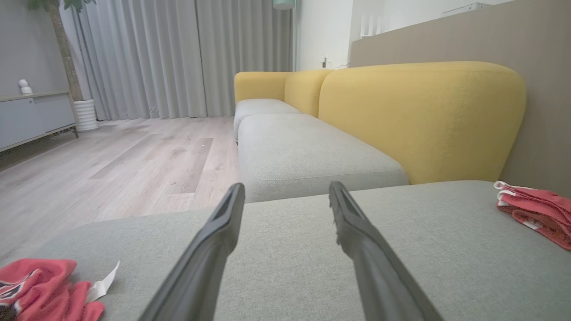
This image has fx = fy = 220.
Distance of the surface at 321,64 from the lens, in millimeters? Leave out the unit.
2384
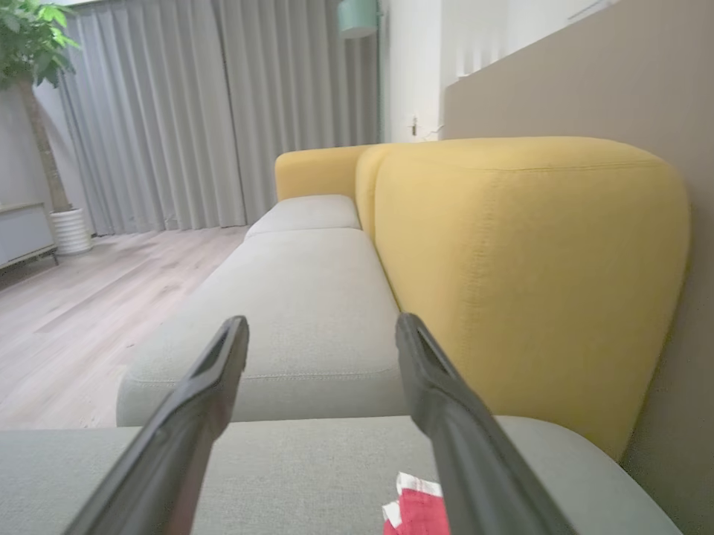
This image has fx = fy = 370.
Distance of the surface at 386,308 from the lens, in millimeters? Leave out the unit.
840
